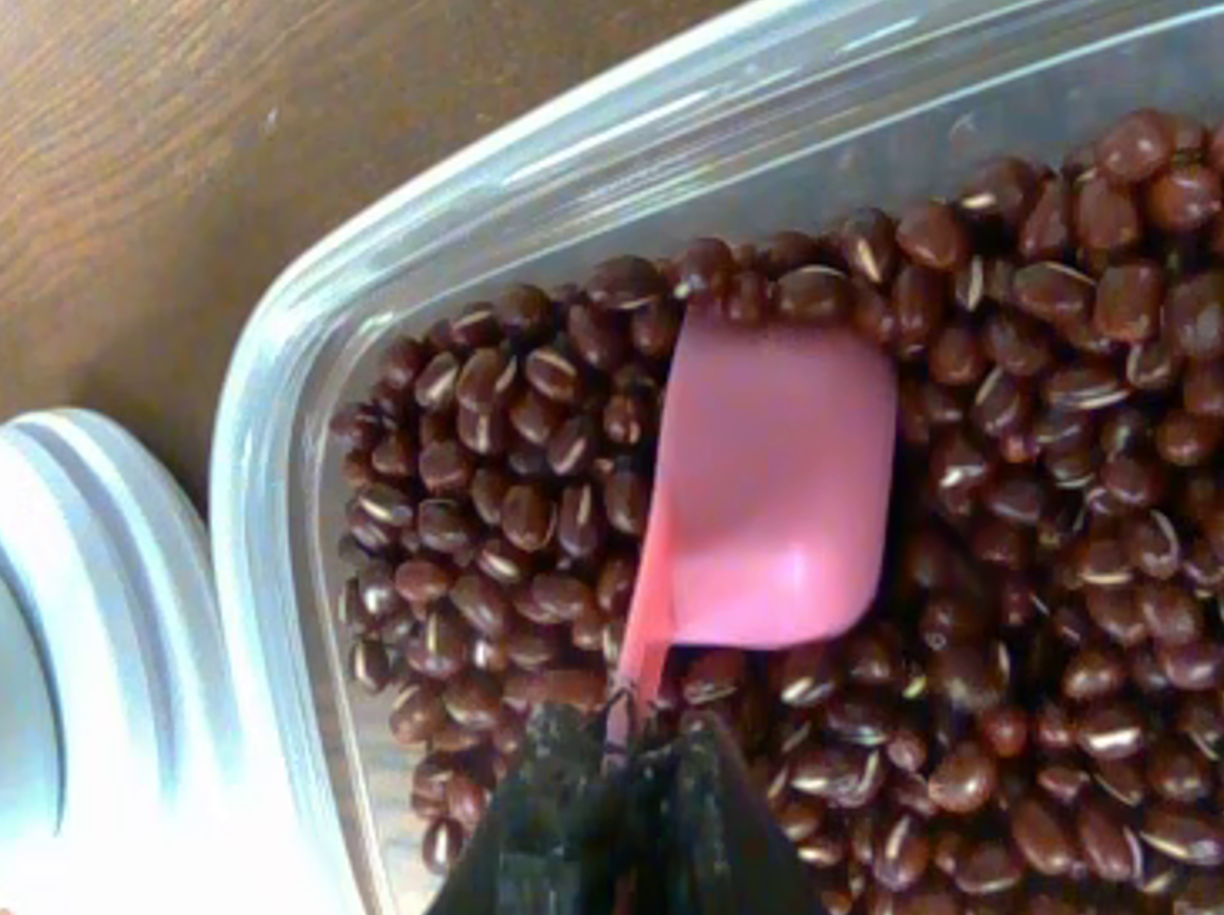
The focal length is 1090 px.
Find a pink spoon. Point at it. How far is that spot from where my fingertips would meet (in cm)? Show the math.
Where the fingertips would meet: pixel (649, 766), depth ~ 9.5 cm
Pink spoon: pixel (762, 564), depth ~ 11.0 cm
Forward = object depth - fingertip depth = 11.0 - 9.5 = 1.5 cm
Right of the fingertips ~ 1.1 cm
Down from the fingertips ~ -1.5 cm
Total distance = sqrt(forward**2 + right**2 + down**2) = sqrt(1.5**2 + 1.1**2 + (-1.5)**2) = 2.4 cm
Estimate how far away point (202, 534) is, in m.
0.282
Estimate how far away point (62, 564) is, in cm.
26.6
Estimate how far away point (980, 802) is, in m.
0.114
